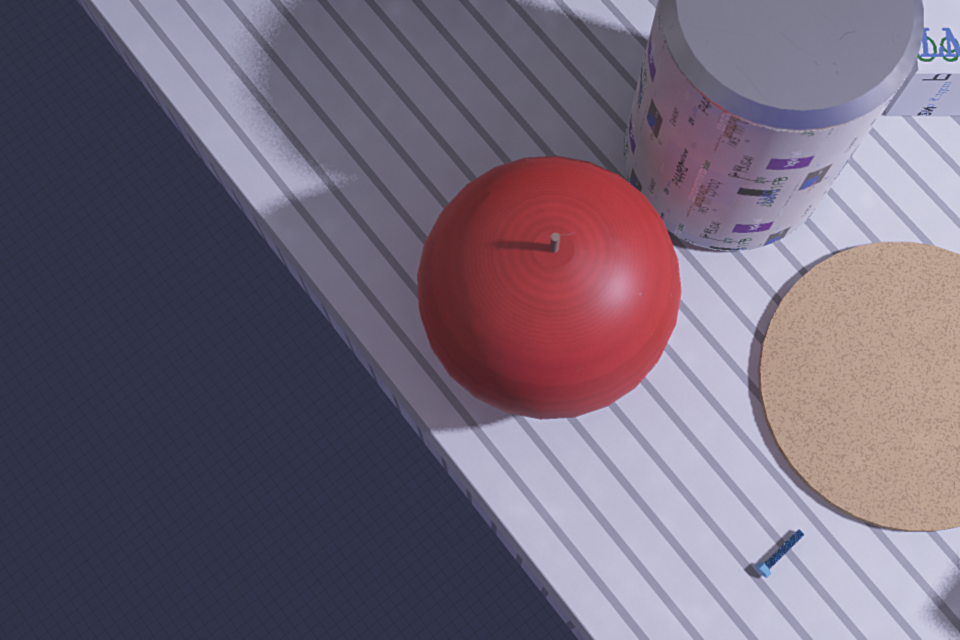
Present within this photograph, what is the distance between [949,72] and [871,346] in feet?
0.316

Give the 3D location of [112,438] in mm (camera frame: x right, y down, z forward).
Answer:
(-362, 117, 1248)

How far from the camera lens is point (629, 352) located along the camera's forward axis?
1.232ft

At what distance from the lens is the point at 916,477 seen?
0.422 metres

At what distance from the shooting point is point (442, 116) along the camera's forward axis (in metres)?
0.463

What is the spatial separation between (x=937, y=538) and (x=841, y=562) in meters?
0.033

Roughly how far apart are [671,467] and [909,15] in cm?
16.4

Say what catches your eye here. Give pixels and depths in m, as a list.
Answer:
- can (760, 108): 0.344 m

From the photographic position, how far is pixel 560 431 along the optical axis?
43.1 centimetres

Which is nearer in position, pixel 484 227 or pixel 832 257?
pixel 484 227

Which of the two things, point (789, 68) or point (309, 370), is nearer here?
point (789, 68)

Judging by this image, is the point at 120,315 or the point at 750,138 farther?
the point at 120,315

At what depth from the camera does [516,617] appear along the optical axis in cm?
119.7

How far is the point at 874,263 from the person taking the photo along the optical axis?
442 mm

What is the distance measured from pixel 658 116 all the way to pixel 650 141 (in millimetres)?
19

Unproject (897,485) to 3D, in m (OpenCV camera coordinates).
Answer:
(0.139, 0.055, 0.421)

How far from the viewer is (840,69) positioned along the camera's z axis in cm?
34.6

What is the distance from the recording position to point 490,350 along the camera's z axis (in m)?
0.373
